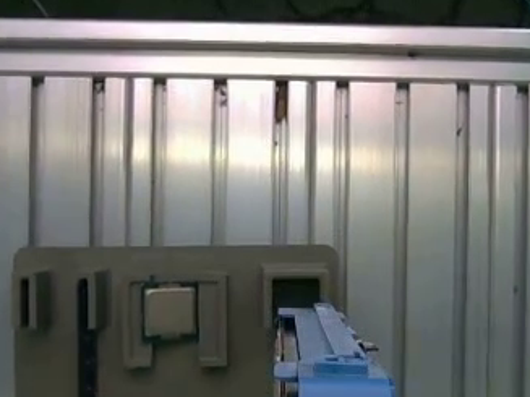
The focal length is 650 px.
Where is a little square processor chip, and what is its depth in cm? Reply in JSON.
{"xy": [172, 313], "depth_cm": 40.5}
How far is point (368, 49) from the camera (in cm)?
42.7
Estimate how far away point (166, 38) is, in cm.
42.2
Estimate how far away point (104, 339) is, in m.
0.410
